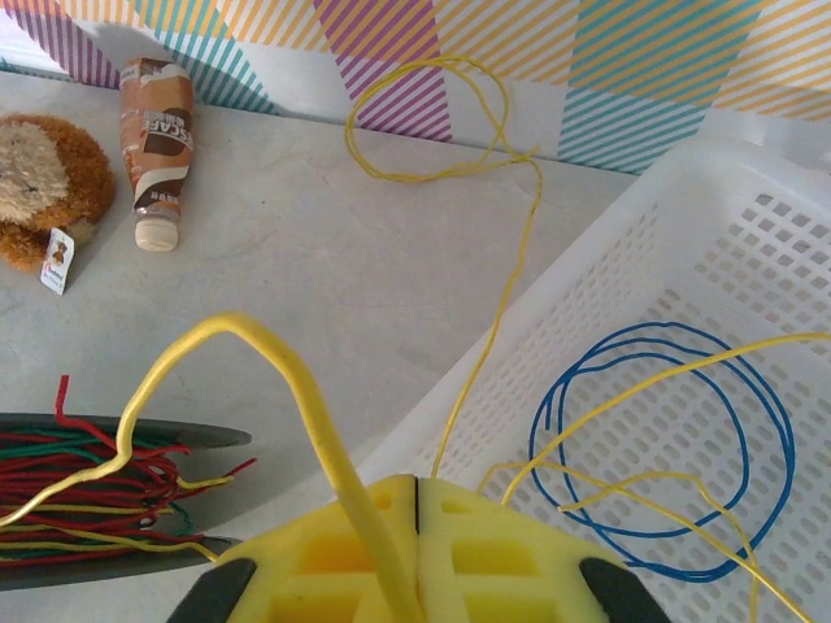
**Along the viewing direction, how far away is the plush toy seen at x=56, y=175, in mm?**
413 millimeters.

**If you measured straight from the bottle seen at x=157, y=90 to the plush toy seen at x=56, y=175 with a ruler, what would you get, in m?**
0.109 meters.

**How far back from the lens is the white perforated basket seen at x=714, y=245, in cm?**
31.8 centimeters.

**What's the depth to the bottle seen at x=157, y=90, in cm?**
43.3 centimeters.

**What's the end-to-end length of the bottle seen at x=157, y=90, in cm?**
16.7 centimeters.

